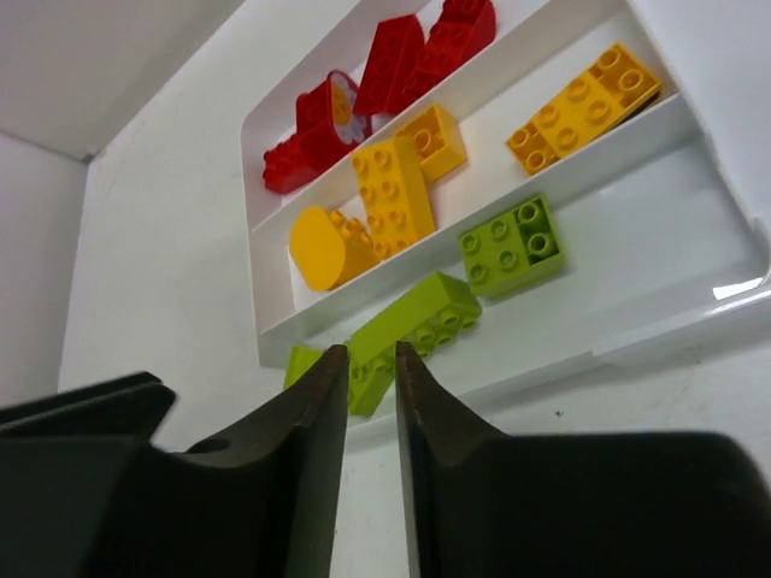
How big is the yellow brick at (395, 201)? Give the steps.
True size ≈ 5.5 cm
Endpoints: (380, 143), (407, 245)
Size in the image = √((407 − 380)² + (245 − 143)²) = 106 px
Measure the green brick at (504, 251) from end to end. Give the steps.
True size ≈ 4.5 cm
Endpoints: (465, 267), (556, 232)
Size in the image = √((556 − 465)² + (267 − 232)²) = 97 px
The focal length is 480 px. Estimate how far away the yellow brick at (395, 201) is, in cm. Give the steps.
Distance = focal length × true size / size in the image = 480 × 5.5 / 106 = 24.9 cm
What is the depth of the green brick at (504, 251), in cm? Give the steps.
Distance = focal length × true size / size in the image = 480 × 4.5 / 97 = 22.3 cm
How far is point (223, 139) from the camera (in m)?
0.472
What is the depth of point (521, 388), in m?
0.227
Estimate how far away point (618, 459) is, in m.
0.033
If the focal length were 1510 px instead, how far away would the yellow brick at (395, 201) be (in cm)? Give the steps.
Distance = focal length × true size / size in the image = 1510 × 5.5 / 106 = 78.3 cm
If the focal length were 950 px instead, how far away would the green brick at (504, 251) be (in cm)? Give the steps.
Distance = focal length × true size / size in the image = 950 × 4.5 / 97 = 44.1 cm
